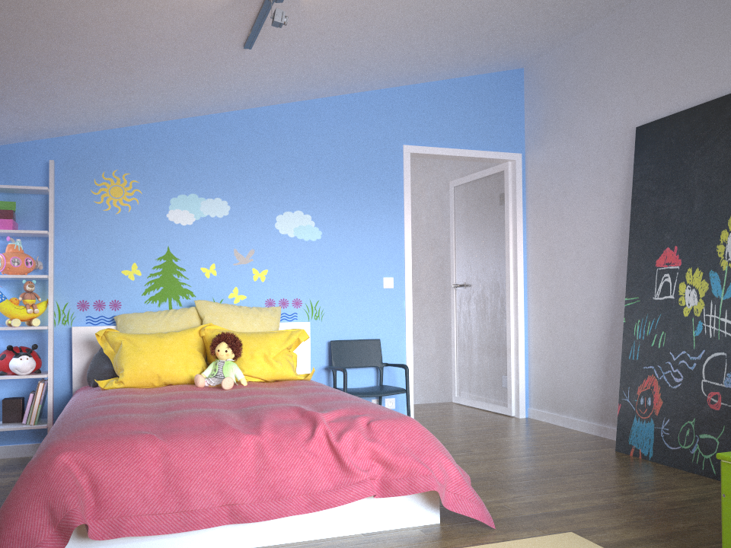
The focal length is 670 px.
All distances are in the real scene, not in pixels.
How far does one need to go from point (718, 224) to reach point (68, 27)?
3.26 metres

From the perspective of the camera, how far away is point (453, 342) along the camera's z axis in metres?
6.26

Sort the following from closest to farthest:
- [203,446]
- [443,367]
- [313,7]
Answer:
1. [203,446]
2. [313,7]
3. [443,367]

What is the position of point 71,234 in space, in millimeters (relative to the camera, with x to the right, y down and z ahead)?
(-1885, -250, 4328)

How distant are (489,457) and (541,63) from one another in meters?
3.10

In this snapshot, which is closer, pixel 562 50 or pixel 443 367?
pixel 562 50

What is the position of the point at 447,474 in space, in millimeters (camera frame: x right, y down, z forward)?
(332, 812, 2697)

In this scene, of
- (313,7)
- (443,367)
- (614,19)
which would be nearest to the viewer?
(313,7)

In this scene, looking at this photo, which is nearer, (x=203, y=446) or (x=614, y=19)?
(x=203, y=446)

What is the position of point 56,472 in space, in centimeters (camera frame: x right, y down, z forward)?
(-106, 68, 228)

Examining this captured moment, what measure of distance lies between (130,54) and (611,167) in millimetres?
3056

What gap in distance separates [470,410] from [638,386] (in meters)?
2.00

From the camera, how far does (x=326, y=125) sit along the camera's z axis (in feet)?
16.2

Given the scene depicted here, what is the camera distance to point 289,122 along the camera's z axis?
4.85 meters

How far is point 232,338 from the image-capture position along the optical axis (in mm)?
3813

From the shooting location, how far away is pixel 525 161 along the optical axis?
5498 millimetres

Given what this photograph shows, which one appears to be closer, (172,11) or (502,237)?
(172,11)

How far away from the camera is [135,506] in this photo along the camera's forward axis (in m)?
2.31

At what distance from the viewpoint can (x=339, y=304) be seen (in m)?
4.91

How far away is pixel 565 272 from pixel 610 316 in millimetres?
574

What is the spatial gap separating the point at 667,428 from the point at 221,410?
248 centimetres

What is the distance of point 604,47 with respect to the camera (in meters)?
4.61

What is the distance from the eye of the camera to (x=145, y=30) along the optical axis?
3.00 metres
